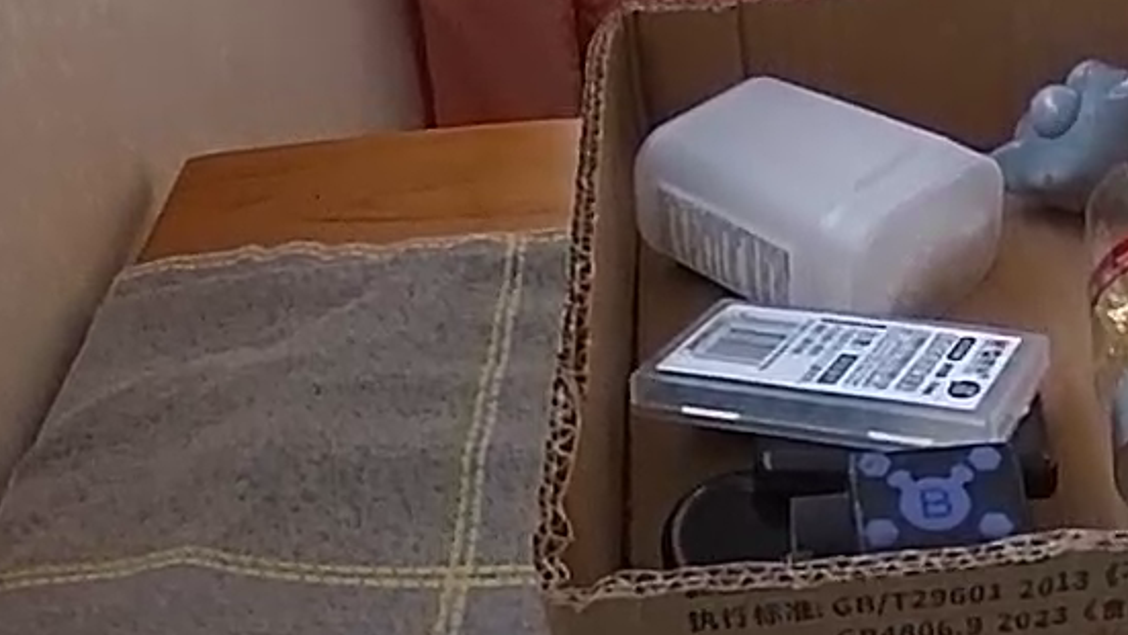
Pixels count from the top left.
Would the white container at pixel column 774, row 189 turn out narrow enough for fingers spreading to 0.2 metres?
Yes
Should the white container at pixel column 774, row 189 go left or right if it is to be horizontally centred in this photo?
Left
